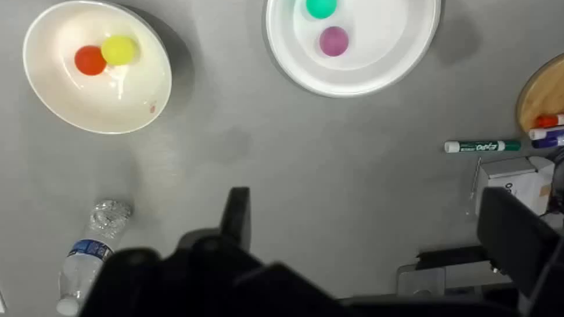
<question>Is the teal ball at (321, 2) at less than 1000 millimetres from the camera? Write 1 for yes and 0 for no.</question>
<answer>1</answer>
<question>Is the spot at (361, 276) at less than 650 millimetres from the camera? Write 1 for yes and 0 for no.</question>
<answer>0</answer>
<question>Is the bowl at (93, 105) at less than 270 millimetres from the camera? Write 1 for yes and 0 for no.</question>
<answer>0</answer>
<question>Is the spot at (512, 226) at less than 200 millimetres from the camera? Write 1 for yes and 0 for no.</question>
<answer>1</answer>
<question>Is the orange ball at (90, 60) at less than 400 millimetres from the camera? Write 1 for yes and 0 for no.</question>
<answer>0</answer>
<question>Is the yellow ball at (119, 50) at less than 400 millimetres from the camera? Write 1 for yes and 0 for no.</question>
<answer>0</answer>
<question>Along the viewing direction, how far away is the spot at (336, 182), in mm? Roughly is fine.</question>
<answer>729 millimetres</answer>
